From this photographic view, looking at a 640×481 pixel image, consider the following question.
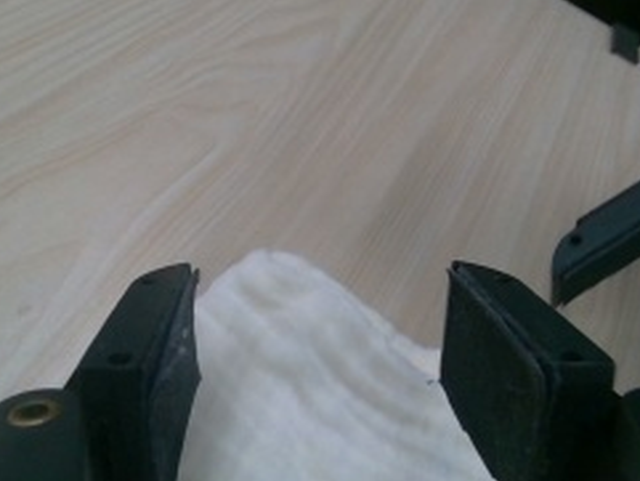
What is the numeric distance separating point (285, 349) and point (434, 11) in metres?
0.27

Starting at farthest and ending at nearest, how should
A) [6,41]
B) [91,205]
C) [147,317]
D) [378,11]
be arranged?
[378,11], [6,41], [91,205], [147,317]

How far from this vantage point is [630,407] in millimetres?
70

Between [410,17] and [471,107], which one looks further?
[410,17]

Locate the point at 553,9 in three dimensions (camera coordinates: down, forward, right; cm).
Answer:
(-16.1, 42.8, 16.2)

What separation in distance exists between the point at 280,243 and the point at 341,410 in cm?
6.7

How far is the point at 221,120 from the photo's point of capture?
23.5cm

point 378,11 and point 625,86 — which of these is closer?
point 378,11

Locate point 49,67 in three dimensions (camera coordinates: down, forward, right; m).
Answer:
(-0.067, 0.218, -0.106)

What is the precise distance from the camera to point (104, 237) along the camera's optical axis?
7.17 inches

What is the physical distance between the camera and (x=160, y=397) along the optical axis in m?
0.07

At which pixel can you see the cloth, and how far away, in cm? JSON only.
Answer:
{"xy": [327, 458], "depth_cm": 15.9}

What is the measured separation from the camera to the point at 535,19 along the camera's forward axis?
40.6cm

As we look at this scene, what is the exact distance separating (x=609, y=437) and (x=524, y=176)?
0.23m

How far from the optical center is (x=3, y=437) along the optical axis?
58 millimetres

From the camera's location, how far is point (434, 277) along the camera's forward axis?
226 millimetres

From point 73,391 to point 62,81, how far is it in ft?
0.60

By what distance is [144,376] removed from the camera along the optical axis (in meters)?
0.07
